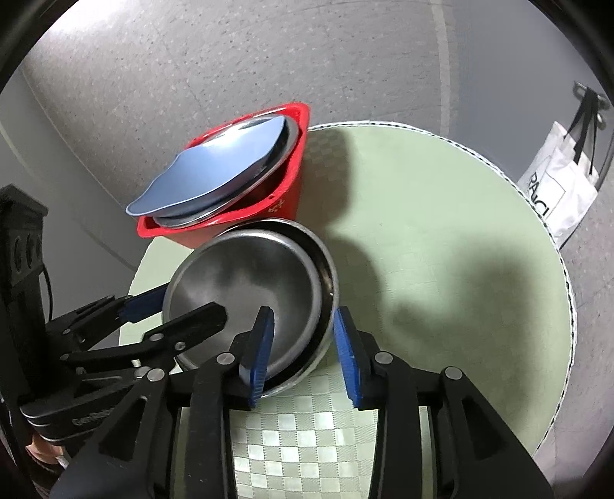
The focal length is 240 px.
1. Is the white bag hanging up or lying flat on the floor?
Hanging up
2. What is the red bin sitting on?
The red bin is sitting on the table.
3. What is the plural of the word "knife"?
The plural of "knife" is "knives".
4. Can you tell how far the bowls located at (246, 292) is from the camera?
It's 193 mm away.
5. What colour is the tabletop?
The tabletop is light green.
